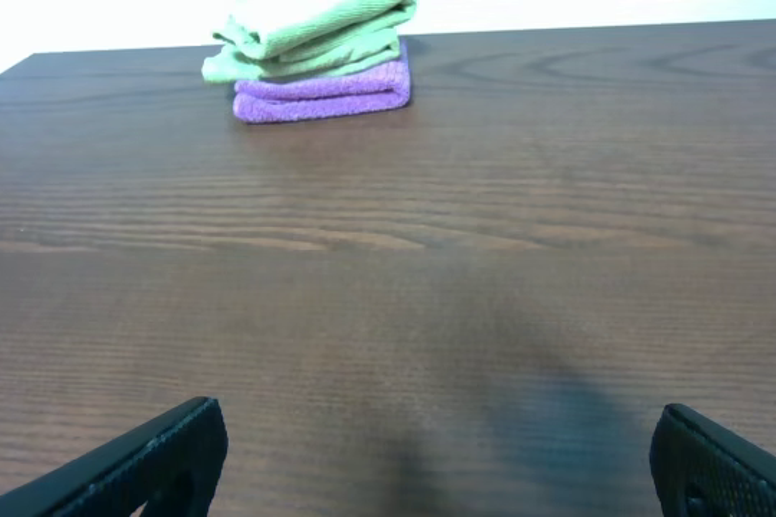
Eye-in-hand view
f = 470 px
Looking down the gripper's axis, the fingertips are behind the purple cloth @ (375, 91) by 14.1 in.
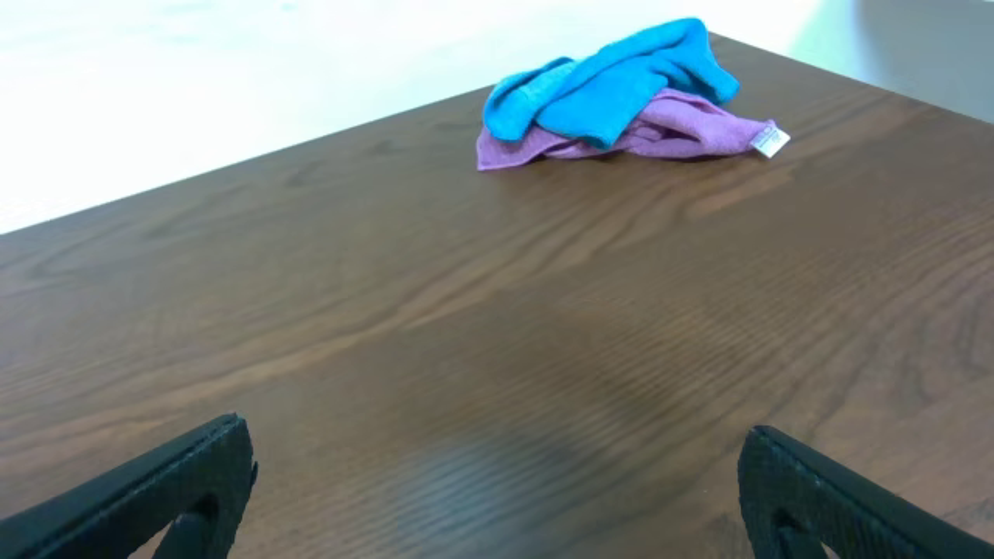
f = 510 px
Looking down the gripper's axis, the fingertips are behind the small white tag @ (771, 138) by 13.6 in.
